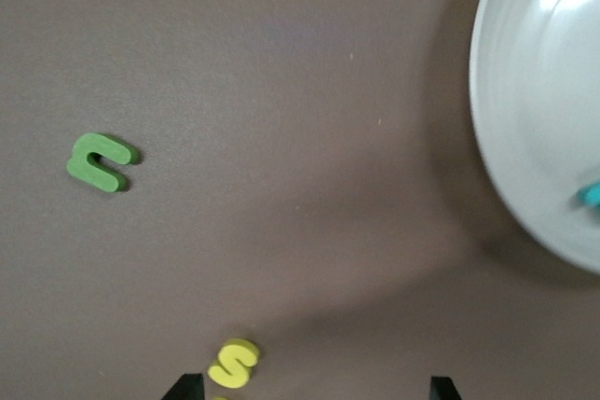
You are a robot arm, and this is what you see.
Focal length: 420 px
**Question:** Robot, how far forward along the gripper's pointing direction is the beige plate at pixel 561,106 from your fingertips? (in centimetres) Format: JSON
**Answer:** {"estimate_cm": 5.5}

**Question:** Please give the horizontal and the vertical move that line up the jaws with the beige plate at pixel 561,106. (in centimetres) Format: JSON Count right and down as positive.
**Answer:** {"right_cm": 11.7, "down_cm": -11.9}

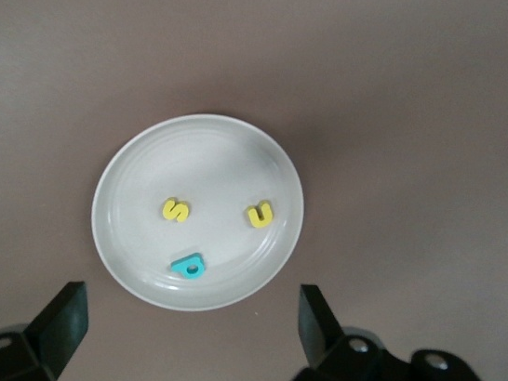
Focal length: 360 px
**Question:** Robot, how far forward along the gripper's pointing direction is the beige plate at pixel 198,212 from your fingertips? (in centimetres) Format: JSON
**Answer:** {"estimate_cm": 19.3}

